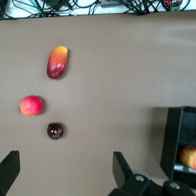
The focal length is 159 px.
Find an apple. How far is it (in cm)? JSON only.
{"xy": [193, 158], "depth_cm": 48.4}
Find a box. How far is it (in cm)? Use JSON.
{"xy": [170, 138], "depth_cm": 50.9}
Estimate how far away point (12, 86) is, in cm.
62.0
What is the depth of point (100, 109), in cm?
58.2
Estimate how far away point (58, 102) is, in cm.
60.0
